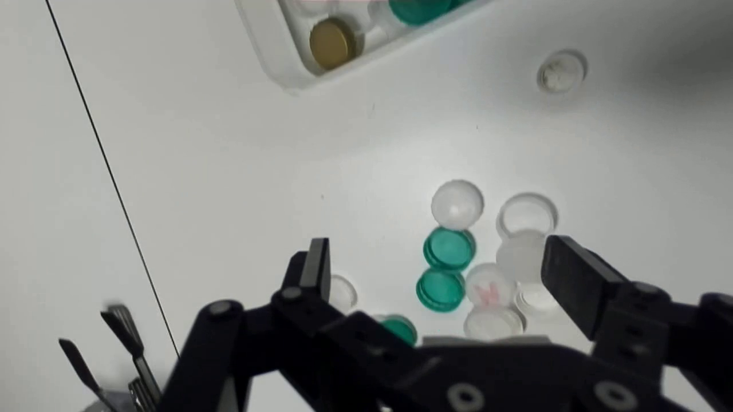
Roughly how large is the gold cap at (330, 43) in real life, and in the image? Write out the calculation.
Actual size ≈ 3.8 cm
Opposite edges: (311, 53), (353, 32)
Apparent size = √((353 - 311)² + (53 - 32)²) = 47 px
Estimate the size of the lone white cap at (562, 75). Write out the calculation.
Actual size ≈ 2.7 cm
Opposite edges: (562, 50), (562, 92)
Apparent size = 92 - 50 = 42 px
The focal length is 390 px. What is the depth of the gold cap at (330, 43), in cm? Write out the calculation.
Distance from the camera = focal length · actual size / apparent size = 390 · 3.8 / 47 = 31.5 cm
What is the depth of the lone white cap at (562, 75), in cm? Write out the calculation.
Distance from the camera = focal length · actual size / apparent size = 390 · 2.7 / 42 = 25.1 cm
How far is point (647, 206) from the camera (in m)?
0.264
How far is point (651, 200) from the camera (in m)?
0.262
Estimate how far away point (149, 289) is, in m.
0.524
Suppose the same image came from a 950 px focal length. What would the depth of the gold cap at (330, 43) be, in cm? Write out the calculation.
Distance from the camera = focal length · actual size / apparent size = 950 · 3.8 / 47 = 76.8 cm
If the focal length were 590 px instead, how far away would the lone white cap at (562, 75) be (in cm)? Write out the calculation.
Distance from the camera = focal length · actual size / apparent size = 590 · 2.7 / 42 = 37.9 cm
